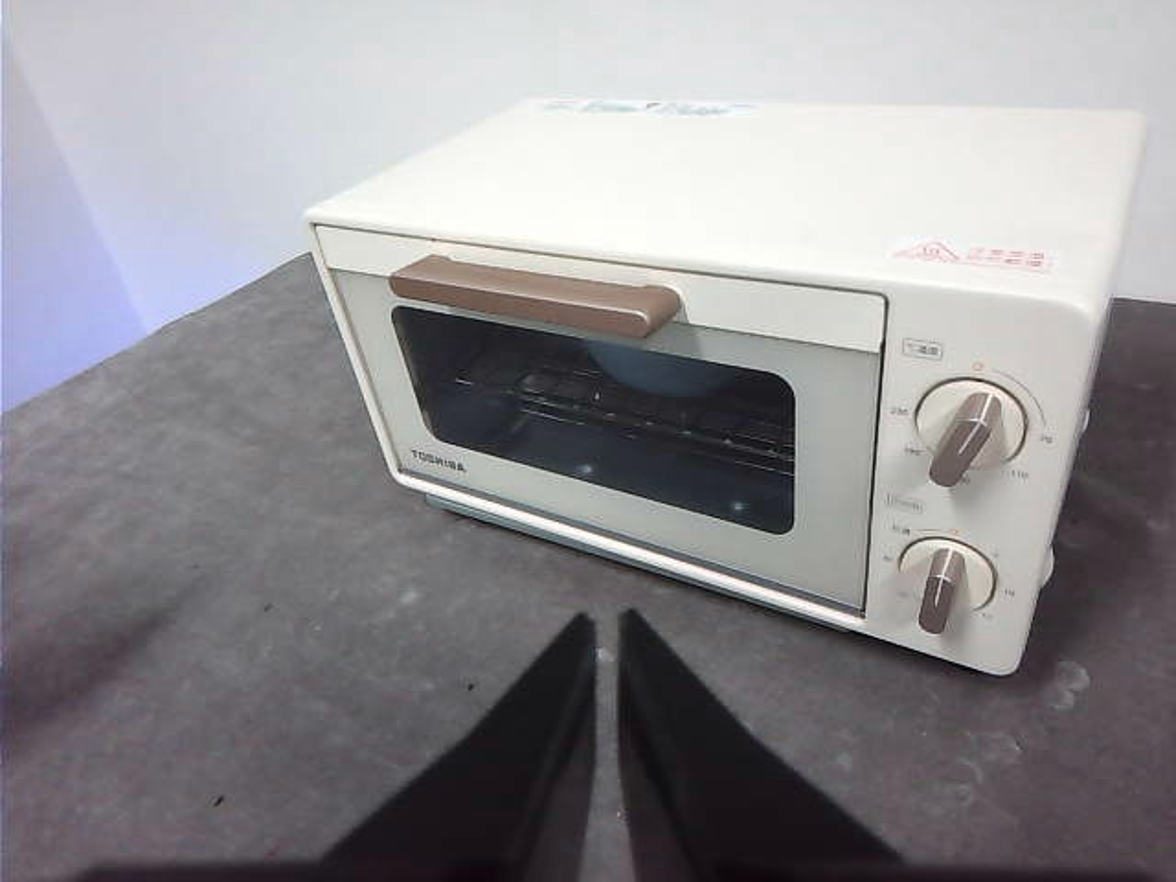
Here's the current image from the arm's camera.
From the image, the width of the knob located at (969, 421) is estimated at 3.3 cm.
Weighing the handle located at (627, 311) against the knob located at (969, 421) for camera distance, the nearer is the knob.
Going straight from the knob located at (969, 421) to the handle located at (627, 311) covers 12.8 cm.
